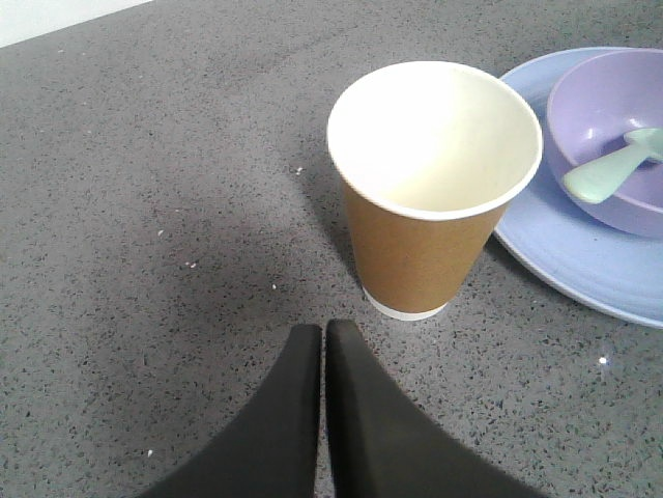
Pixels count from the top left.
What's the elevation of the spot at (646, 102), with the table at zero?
around 0.03 m
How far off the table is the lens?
around 0.29 m
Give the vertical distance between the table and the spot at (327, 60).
around 0.00 m
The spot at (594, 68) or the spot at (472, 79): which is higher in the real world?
the spot at (472, 79)
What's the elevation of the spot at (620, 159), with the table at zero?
around 0.07 m
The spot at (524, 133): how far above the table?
around 0.12 m
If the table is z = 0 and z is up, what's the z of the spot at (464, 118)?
around 0.11 m
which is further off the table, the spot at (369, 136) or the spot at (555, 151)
the spot at (369, 136)
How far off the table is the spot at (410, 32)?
around 0.00 m
